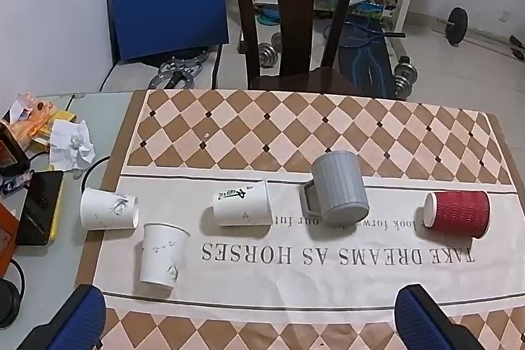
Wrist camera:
Prompt: Thinking about the actual objects, which is larger, the white cup near [163, 241] or the grey mug near [336, 194]?
1: the grey mug
2: the white cup
Response: 1

Prompt: Identify the direction, left or right, in which the white cup near [163, 241] must move to be horizontally centred in the picture.
1: right
2: left
Response: 1

Prompt: Picture-wise, does getting the white cup near [163, 241] to the clutter near [71, 147] require moving it down or up?
1: down
2: up
Response: 2

Prompt: Moving the white cup near [163, 241] toward the grey mug near [336, 194]: is that a move to the left or to the right in this view?
1: right
2: left
Response: 1

Prompt: To get to the grey mug near [336, 194] in this view, which way must the clutter near [71, 147] slide, left or right?
1: left
2: right
Response: 2

